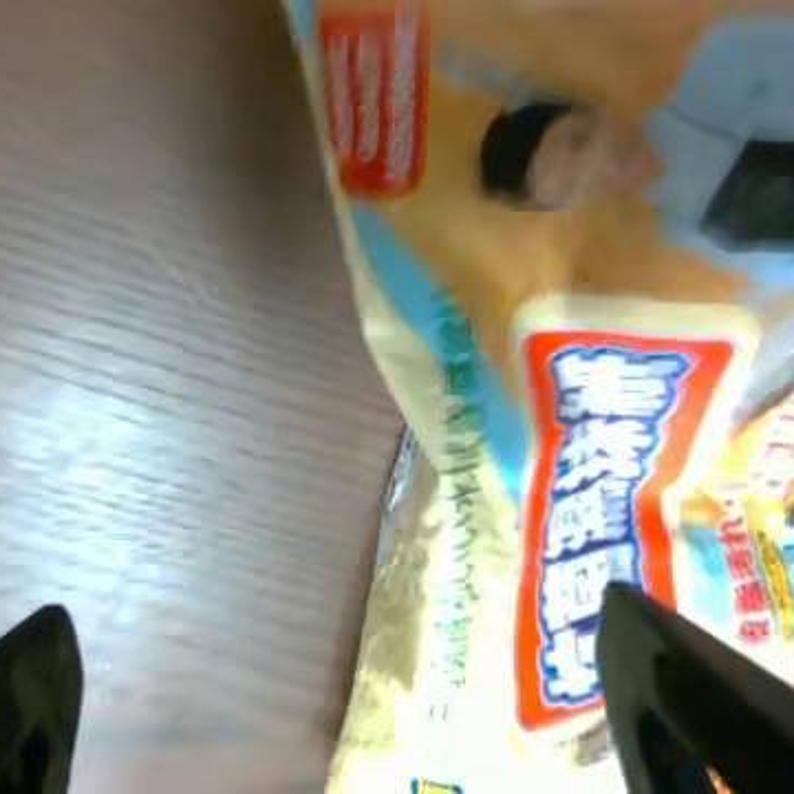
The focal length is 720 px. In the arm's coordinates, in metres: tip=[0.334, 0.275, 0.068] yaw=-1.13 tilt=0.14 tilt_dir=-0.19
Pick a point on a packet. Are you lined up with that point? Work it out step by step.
Packet: at (629, 362)
Where the gripper would land: (292, 438)
Offset right in the picture ≈ 0.058 m
Offset up in the picture ≈ 0.028 m
Picture right, in the arm's axes = (cos(yaw), sin(yaw)) = (cos(-1.13), sin(-1.13)) = (0.427, -0.904)
Picture up, in the arm's axes = (-sin(yaw), cos(yaw)) = (0.904, 0.427)
Move = offset right × picture right + offset up × picture up = 0.058 × (0.427, -0.904) + 0.028 × (0.904, 0.427) = (0.050, -0.040) m
New position = tip + move = (0.334, 0.275) + (0.050, -0.040) = (0.384, 0.235) m
Distance to move = √(0.050² + (-0.040)²) = 0.064 m
Lined up (within 0.02 m)? 0.064 ≥ 0.02, so no
